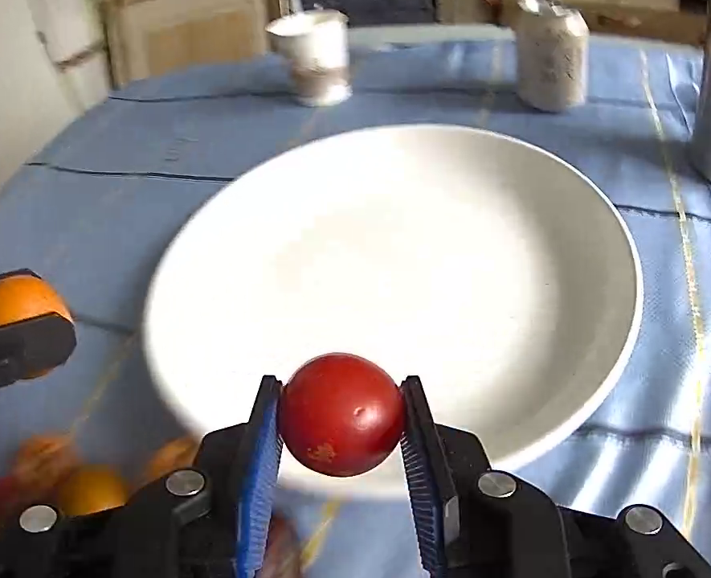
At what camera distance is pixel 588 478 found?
18.3 centimetres

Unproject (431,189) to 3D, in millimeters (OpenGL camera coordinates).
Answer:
(50, 66, -323)

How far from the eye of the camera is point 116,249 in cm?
36.3

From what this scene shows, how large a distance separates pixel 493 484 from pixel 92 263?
14.51 inches

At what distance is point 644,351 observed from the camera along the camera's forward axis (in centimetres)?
21.9

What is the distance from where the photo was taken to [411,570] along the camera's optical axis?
0.18m

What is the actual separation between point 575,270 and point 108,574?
25.0cm

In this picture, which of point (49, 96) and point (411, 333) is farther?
point (49, 96)

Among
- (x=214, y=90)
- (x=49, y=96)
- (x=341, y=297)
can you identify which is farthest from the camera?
(x=49, y=96)

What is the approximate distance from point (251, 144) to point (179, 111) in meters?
0.17

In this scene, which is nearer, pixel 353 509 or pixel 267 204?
pixel 353 509

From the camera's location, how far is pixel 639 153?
0.33m

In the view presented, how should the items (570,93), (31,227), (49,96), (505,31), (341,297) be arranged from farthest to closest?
(49,96) > (505,31) > (31,227) > (570,93) > (341,297)

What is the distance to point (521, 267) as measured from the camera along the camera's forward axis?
26.7cm

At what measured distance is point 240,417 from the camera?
215mm

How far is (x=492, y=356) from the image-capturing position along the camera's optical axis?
0.762 feet

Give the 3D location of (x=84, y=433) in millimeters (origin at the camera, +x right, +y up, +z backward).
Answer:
(-153, -84, -244)

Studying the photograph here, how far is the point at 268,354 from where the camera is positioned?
25.5 cm

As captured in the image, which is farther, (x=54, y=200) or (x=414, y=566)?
(x=54, y=200)

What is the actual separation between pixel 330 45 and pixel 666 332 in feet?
1.24

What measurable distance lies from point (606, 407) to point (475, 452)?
0.15 meters

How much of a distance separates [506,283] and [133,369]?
22.0 centimetres

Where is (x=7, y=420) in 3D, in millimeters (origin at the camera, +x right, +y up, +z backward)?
(-228, -89, -259)
